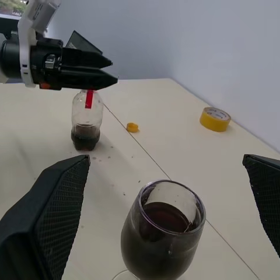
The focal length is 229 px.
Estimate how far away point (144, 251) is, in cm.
20.3
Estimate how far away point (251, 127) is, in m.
0.733
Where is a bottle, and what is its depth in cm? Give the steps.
Position in the image: (85, 119)
Opposite edges: (71, 119), (101, 121)
Size in pixels = √((101 - 71)² + (121 - 119)²) = 30 px
Physical size ≈ 6.2 cm
Distance from the camera = focal length × physical size / size in pixels = 229 × 6.2 / 30 = 47.3 cm
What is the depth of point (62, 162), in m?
0.084
